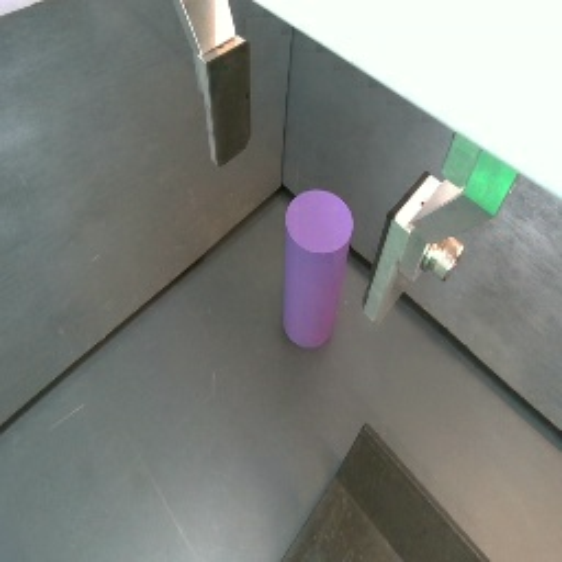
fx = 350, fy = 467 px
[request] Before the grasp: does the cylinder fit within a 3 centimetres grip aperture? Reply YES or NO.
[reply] NO
